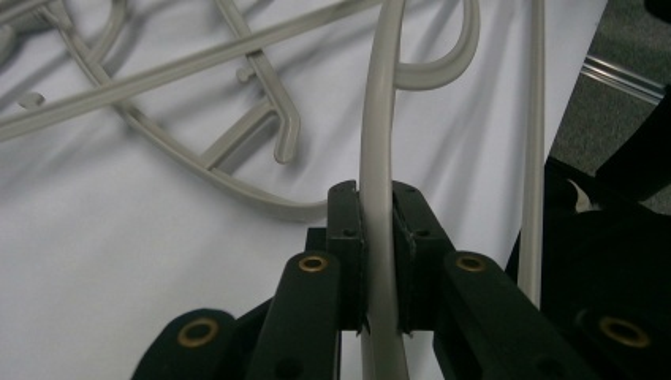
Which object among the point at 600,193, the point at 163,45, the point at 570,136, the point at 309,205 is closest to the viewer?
the point at 309,205

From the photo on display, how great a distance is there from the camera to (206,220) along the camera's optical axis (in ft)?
0.574

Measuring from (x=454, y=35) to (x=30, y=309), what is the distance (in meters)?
0.280

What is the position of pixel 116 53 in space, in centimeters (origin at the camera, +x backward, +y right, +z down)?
(-21.5, -13.9, -8.7)

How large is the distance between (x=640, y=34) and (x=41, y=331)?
4.786 feet

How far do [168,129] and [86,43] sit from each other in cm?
8.9

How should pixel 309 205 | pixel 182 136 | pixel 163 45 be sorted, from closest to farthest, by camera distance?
pixel 309 205, pixel 182 136, pixel 163 45

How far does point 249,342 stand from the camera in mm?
65

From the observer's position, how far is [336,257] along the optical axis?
0.078m

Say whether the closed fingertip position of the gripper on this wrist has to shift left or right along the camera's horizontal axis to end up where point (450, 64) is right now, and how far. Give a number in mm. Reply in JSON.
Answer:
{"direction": "right", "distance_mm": 36}

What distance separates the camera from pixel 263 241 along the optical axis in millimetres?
172

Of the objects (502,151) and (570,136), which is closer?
(502,151)

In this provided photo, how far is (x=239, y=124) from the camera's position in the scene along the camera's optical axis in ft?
0.609

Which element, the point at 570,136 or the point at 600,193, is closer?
the point at 600,193

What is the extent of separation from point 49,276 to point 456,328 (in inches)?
7.34

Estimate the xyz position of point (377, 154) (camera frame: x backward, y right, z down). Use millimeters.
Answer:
(-95, 11, -10)

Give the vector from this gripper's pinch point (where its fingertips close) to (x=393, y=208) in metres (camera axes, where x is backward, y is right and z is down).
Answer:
(0.019, 0.006, -0.002)

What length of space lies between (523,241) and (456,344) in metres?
0.138

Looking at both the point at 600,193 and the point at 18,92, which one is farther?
the point at 600,193

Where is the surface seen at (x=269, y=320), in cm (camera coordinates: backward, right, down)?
(-5.7, -1.1, 2.2)

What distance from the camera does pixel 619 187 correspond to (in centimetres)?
39.8

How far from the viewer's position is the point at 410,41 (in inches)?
8.85

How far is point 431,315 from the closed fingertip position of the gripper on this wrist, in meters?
0.043

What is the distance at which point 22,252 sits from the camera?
16.6 centimetres

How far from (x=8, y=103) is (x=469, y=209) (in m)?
0.268

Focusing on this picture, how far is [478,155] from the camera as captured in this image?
19.3 centimetres

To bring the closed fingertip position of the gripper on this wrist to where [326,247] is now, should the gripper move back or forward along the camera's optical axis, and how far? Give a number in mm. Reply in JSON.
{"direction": "back", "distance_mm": 35}
